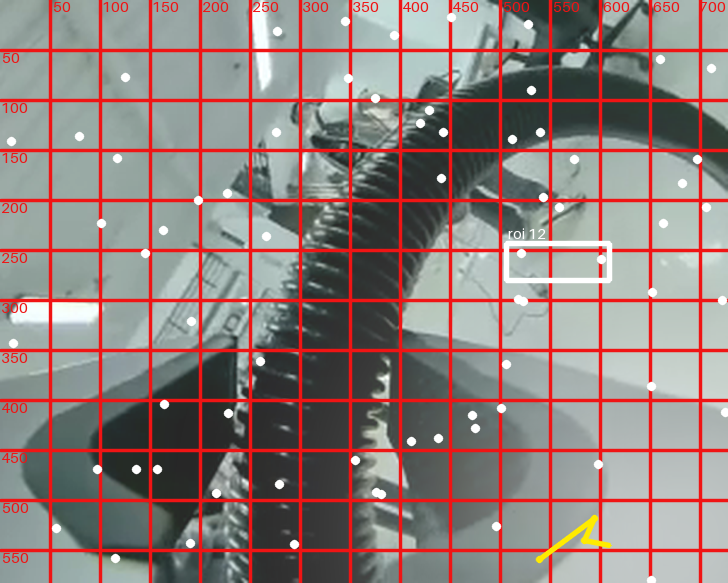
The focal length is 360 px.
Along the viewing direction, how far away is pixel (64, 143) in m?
1.89
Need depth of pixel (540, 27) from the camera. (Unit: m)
1.40
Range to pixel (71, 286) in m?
2.86
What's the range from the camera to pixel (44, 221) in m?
2.13
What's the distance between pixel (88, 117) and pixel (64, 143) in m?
0.27
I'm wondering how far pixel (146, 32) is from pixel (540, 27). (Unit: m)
2.68
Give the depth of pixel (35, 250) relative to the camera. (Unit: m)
2.19
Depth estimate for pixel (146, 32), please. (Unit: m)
1.94
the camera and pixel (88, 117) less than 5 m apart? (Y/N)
Y
